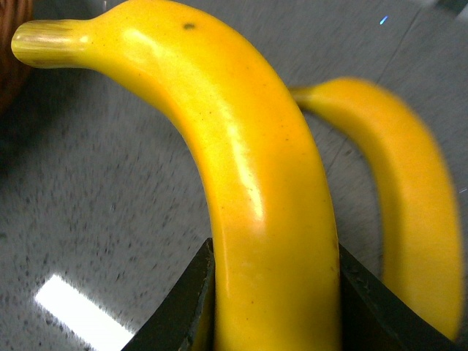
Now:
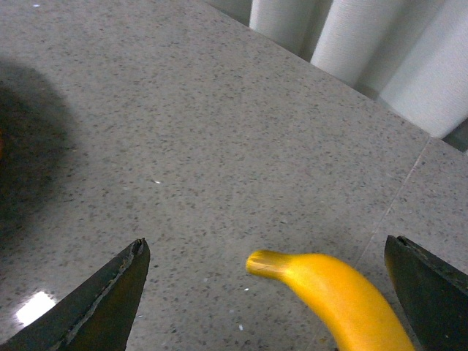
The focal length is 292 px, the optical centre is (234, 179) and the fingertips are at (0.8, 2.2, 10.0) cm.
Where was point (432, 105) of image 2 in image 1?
out of view
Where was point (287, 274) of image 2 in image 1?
[313, 98]
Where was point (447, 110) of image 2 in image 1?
out of view
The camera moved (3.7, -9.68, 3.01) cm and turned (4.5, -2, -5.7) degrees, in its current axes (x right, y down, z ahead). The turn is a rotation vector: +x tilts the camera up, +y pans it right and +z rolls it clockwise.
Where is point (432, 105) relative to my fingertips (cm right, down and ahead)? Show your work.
Match in image 1: out of view, so can't triangulate
Estimated depth: about 26.1 cm
Right of the camera: about 17.9 cm
Down from the camera: about -6.7 cm
Offset = (right, down, depth) - fingertips = (17.9, -6.7, 26.1) - (0.8, 2.2, 10.0) = (17.1, -8.9, 16.1) cm
Would the fingertips close on that exact spot? no
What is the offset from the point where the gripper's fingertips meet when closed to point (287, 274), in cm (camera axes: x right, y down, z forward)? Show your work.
Match in image 1: (313, 98)
Lens distortion: small
With the camera's turn undone = (313, 98) rotated by (-4.5, 2, 5.7) degrees = (329, 130)
Shift in y = 130 - 274 = -144 px
Pixels from centre = 130 - 179 = -49 px
Depth = (focal length * move down - pixels from centre * move ahead) / shift = (292 * (-9.68) - (-49) * 3.01) / (-144) = (-2826.56 - (-147.49)) / (-144) = -2679.07 / (-144) = 18.6 cm
Right of the camera = (x - centre x) * depth / focal length = (287 - 234) * 18.6 / 292 = 3.4 cm
Down from the camera = (y - centre y) * depth / focal length = (274 - 179) * 18.6 / 292 = 6.1 cm
Offset = (right, down, depth) - fingertips = (3.4, 6.1, 18.6) - (0.8, 2.2, 10.0) = (2.6, 3.9, 8.6) cm
Would the fingertips close on that exact spot? no
